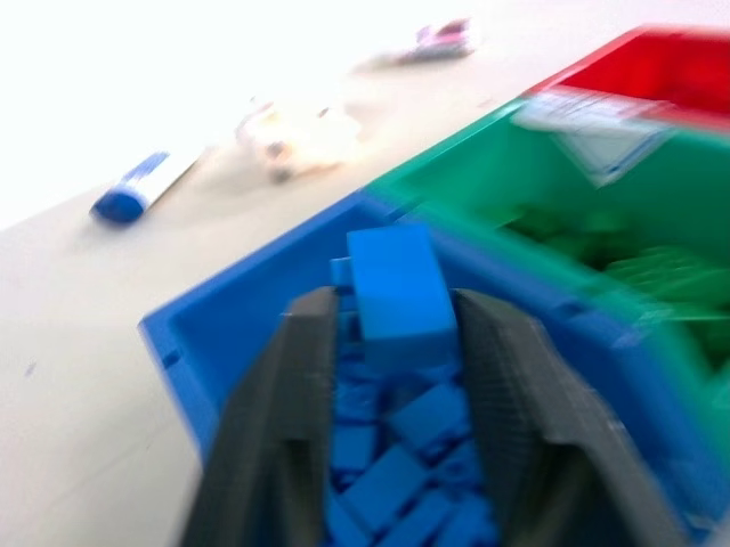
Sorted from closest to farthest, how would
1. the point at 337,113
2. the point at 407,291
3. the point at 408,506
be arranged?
the point at 407,291 → the point at 408,506 → the point at 337,113

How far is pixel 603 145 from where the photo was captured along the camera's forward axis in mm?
237

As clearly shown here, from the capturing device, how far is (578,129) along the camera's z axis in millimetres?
241

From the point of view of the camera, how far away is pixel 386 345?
9.1cm

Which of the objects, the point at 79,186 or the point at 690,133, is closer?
the point at 690,133

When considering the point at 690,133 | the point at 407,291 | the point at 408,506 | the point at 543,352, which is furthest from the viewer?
the point at 690,133

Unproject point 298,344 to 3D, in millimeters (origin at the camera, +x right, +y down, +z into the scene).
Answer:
(-10, 11, 70)

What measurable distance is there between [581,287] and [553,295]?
0.033ft

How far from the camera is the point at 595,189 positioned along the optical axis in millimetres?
248

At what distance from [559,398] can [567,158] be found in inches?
8.86

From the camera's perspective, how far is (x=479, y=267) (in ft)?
0.552

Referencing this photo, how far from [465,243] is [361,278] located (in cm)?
9.0

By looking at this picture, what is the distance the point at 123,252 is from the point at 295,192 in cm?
16.5

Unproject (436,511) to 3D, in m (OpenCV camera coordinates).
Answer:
(0.026, 0.084, 0.158)

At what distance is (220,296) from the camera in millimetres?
193

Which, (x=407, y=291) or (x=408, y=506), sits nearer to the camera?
(x=407, y=291)

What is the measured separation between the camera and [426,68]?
57.6 cm

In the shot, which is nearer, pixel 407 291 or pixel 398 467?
pixel 407 291

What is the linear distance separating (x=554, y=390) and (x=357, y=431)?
0.144 meters

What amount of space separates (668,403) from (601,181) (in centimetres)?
15.5

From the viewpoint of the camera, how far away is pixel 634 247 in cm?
23.7

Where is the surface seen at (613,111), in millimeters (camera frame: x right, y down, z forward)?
(134, -89, 239)

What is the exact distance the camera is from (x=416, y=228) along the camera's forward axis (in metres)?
0.107
